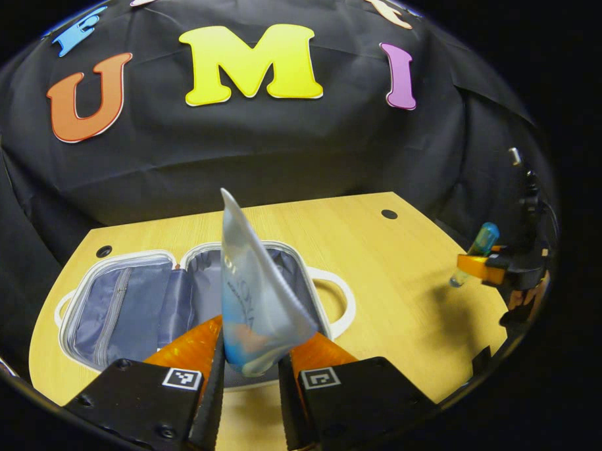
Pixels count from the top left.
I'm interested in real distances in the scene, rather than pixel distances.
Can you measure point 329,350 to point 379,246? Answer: I'd say 43.1 cm.
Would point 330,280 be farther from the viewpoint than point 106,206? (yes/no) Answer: no
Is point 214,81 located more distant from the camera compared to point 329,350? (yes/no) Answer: yes
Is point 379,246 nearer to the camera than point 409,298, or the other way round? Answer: Point 409,298 is nearer the lens.
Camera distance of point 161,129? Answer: The camera is 36.6 cm from point 161,129.
